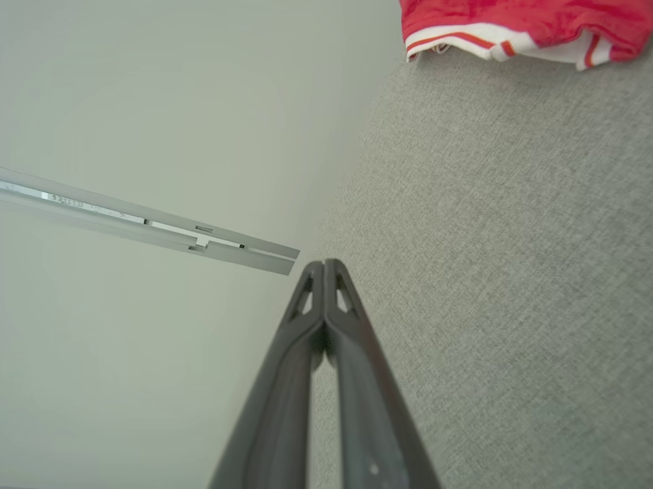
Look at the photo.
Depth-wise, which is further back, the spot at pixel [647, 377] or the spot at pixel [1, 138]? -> The spot at pixel [1, 138] is further.
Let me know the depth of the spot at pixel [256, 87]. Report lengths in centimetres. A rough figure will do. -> That's 61 cm.
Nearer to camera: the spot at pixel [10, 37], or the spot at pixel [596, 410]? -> I'd say the spot at pixel [596, 410].
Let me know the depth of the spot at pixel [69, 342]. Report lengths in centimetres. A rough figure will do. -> It's roughly 78 cm from the lens.
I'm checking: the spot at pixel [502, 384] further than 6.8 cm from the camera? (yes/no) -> yes
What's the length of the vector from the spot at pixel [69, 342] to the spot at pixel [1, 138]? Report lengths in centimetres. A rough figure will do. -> It comes to 49 cm.
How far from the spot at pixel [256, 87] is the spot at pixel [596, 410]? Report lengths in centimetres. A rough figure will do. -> Roughly 64 cm.
